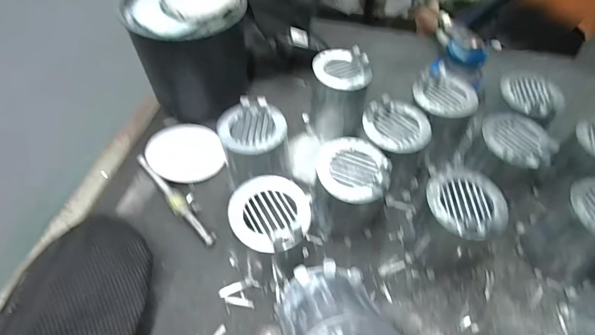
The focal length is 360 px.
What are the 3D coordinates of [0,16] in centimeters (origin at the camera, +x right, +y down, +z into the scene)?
(-88.9, -45.1, 107.9)

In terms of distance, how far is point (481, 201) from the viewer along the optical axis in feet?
1.35

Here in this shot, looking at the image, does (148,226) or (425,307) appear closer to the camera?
(425,307)

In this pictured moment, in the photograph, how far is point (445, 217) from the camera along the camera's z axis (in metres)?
0.40

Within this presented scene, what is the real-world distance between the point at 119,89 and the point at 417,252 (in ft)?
4.17

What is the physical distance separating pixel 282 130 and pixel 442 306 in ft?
0.97

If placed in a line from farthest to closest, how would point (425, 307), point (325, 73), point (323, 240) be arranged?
point (325, 73) > point (323, 240) > point (425, 307)

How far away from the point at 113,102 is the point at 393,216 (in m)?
1.20

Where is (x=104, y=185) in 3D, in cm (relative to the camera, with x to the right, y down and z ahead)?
(-29.3, 2.8, 54.6)

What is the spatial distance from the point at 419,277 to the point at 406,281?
1.9 centimetres

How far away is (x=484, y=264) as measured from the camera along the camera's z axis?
18.96 inches

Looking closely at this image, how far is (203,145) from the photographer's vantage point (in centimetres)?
60.3

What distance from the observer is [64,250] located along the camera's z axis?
1.305ft

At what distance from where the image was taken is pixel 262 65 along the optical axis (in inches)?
27.32

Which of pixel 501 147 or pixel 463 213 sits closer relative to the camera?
pixel 463 213

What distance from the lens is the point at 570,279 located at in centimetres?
46.9

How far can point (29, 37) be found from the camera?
1.14 m

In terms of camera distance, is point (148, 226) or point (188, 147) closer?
point (148, 226)

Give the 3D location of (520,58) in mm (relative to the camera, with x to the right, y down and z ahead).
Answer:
(503, -245, 814)

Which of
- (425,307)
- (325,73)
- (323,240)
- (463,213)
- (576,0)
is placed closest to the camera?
(463,213)

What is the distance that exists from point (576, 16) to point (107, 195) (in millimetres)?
1159

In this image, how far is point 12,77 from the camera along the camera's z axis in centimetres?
111.4

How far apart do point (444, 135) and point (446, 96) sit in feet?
0.18
